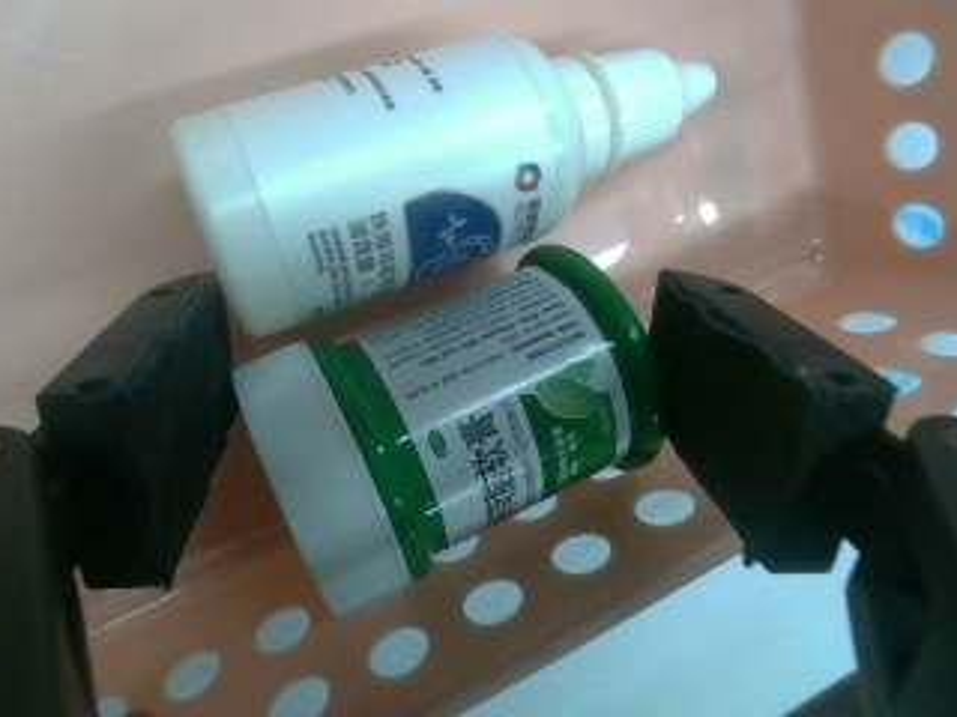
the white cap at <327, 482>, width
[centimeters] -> roughly 1.2 centimeters
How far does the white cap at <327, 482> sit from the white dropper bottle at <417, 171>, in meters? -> I'd say 0.041 meters.
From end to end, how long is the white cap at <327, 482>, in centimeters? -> I'd put the white cap at <327, 482> at 3.7 centimeters.
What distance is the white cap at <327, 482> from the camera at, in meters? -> Close to 0.081 meters.
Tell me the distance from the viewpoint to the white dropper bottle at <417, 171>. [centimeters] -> About 8.2 centimeters.
